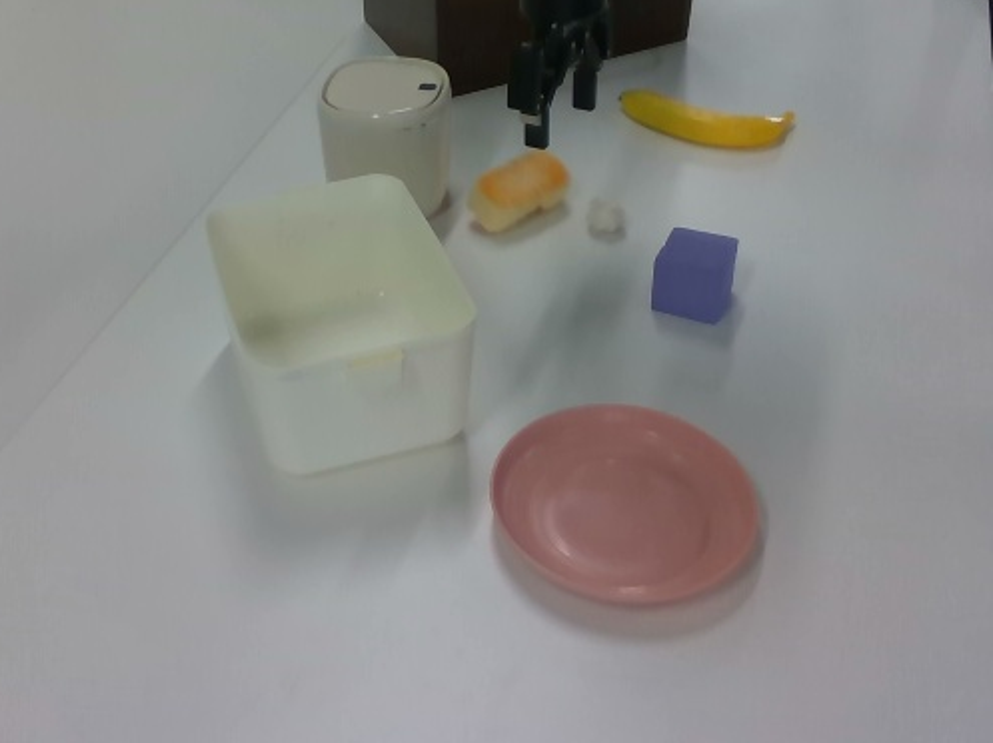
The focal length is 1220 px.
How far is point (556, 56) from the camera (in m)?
1.055
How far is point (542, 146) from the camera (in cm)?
108.6
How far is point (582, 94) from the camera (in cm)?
114.6
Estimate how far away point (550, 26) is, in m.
1.038
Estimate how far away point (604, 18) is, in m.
1.110
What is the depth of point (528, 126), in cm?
107.6
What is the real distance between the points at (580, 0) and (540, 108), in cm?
9.7
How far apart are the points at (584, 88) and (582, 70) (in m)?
0.017
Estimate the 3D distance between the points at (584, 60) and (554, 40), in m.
0.097
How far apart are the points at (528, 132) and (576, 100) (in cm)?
10.1
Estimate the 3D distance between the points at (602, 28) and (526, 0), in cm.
10.9
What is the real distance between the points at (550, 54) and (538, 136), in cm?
7.3
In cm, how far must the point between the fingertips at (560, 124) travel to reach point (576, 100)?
4.4
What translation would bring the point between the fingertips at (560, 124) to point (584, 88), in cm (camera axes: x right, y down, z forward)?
2.6, -3.6, 1.8
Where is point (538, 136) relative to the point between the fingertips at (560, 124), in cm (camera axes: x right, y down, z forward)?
-2.7, 1.6, -4.7
